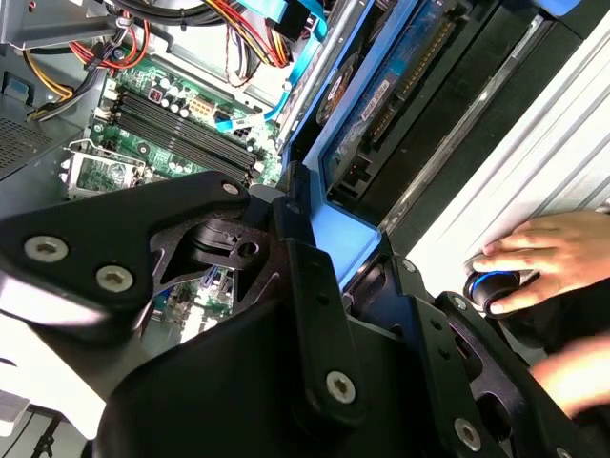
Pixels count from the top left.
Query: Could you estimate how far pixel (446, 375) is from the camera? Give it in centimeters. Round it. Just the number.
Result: 8
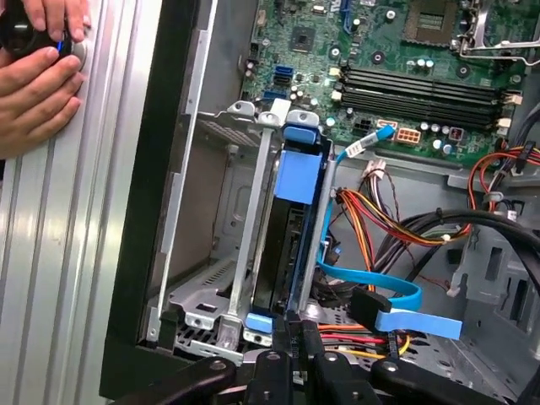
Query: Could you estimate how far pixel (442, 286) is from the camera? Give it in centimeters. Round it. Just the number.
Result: 31
